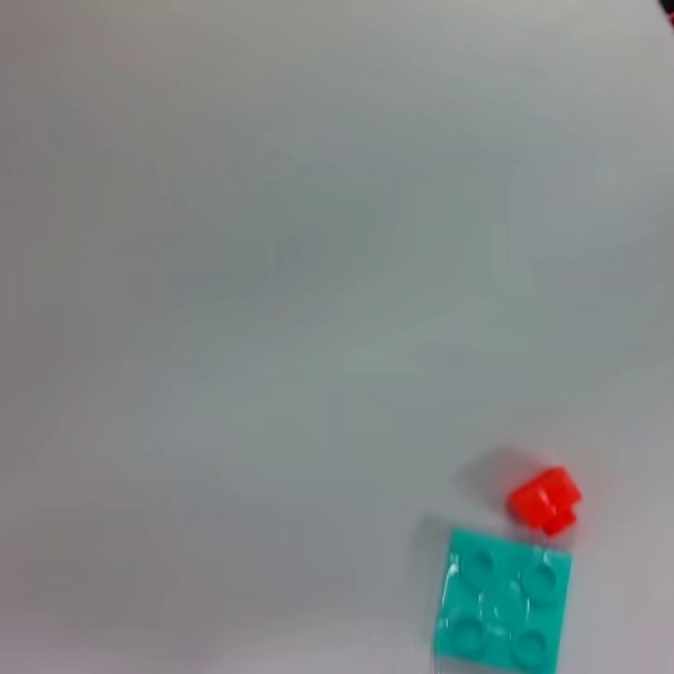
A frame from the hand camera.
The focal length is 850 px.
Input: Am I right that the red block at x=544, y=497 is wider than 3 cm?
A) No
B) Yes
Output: A)
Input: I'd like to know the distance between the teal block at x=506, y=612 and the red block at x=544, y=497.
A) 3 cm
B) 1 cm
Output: A)
